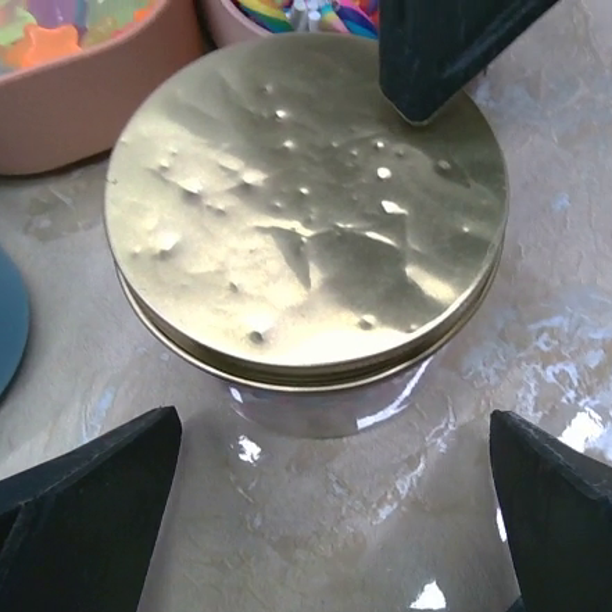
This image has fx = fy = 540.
<question>How far into the scene is the round gold lid at (304,236), counting from the camera?
[A] 6.8 cm [B] 10.4 cm</question>
<answer>[B] 10.4 cm</answer>
<question>I'm about to grab the round gold lid at (304,236). How wide is it?
[A] 22.4 cm [B] 7.8 cm [C] 13.3 cm [D] 38.0 cm</question>
<answer>[B] 7.8 cm</answer>
